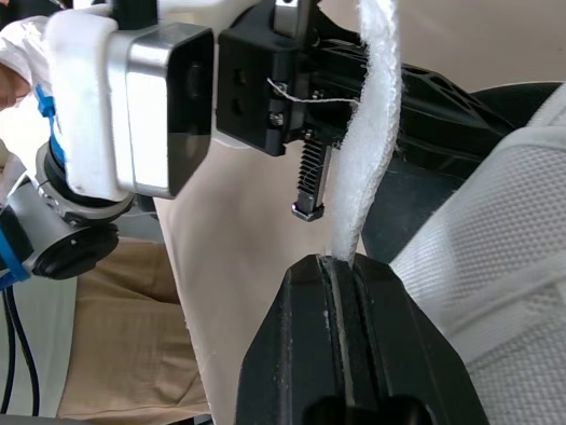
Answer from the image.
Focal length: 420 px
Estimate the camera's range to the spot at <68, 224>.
284 mm
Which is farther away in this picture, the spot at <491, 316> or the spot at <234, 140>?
The spot at <234, 140>
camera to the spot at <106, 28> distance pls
92 mm
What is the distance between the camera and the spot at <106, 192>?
106 mm
